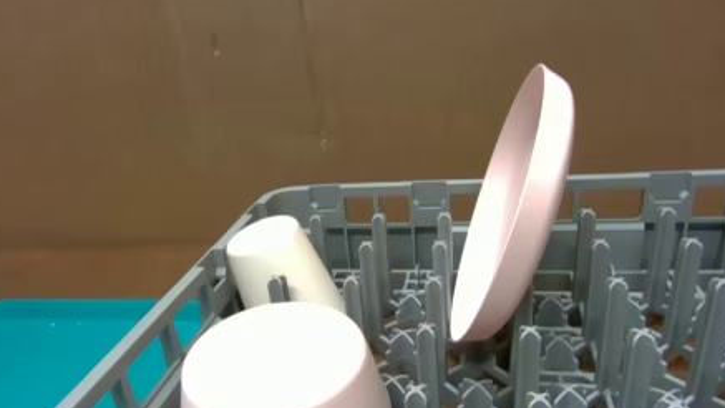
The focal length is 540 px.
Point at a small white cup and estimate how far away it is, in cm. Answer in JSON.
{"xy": [269, 249], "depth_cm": 37.2}
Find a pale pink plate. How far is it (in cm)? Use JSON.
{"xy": [530, 189], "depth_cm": 25.5}
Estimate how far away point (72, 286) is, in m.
0.61
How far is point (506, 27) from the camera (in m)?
0.51
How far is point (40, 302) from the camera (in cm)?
53.9
